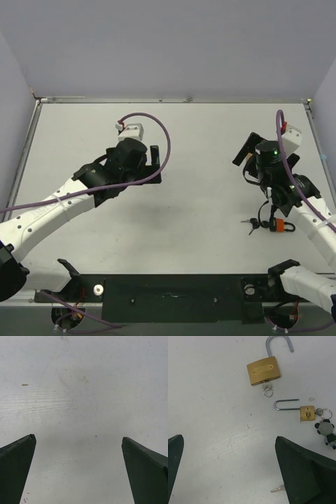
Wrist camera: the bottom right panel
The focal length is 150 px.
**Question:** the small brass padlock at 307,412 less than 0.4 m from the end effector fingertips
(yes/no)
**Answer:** Yes.

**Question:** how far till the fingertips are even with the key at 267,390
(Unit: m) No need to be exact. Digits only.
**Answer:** 0.19

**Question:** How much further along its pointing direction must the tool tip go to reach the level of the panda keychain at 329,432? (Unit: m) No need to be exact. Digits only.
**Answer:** 0.08

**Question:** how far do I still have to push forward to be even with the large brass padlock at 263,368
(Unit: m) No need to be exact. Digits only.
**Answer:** 0.23

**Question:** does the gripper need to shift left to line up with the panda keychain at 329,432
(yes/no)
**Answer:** No.

